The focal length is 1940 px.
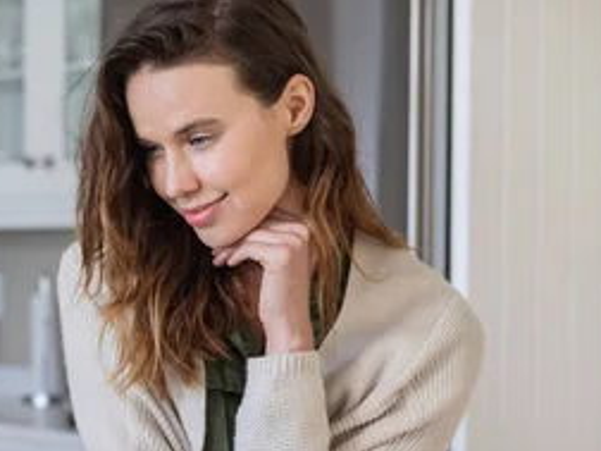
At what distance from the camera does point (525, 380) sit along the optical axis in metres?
3.21

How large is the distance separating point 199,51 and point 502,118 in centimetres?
140

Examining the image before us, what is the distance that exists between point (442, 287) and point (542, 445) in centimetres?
135

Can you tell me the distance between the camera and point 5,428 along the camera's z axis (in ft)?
13.0

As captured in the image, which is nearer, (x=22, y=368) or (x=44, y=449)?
(x=44, y=449)

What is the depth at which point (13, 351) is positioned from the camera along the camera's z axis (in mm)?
4792

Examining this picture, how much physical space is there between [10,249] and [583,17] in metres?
1.98

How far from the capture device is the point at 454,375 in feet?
6.22

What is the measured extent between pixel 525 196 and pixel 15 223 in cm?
152

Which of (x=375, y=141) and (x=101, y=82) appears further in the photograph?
(x=375, y=141)

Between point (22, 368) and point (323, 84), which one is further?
point (22, 368)

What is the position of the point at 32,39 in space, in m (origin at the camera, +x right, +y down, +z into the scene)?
(-0.60, -0.42, 4.32)

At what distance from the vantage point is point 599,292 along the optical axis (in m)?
3.34

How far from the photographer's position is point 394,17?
3.14 meters

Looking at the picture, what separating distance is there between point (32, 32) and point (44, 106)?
0.18m

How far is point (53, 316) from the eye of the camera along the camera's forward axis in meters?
4.41

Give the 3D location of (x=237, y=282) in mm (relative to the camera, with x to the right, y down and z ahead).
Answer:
(-65, 59, 2002)

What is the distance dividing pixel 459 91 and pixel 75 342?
51.5 inches

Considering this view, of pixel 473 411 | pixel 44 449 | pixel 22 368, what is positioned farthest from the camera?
pixel 22 368

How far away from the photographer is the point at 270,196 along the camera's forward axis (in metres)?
1.87

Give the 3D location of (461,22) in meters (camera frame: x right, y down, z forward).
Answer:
(0.26, -0.32, 3.14)

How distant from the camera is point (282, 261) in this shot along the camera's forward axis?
1.83 metres

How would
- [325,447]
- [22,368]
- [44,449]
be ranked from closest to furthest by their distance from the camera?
1. [325,447]
2. [44,449]
3. [22,368]
